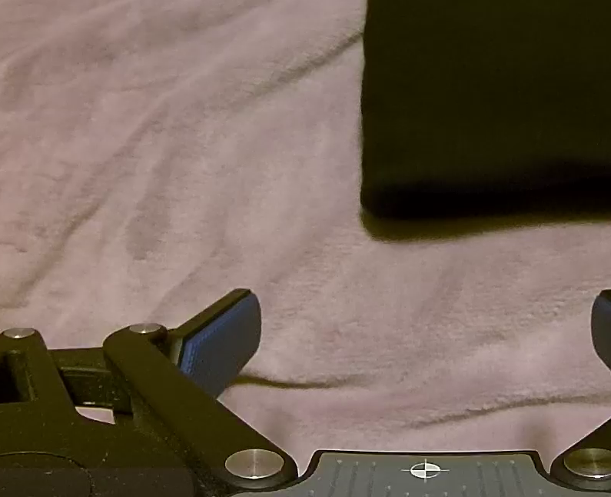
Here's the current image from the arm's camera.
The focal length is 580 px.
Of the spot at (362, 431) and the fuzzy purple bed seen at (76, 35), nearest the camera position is the spot at (362, 431).
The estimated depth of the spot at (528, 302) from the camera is 20.9 cm.
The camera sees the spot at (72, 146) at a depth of 27.9 cm.
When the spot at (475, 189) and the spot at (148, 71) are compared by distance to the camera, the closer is the spot at (475, 189).
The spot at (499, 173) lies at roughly 20.7 cm from the camera.
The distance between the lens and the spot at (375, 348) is 21.6 cm.
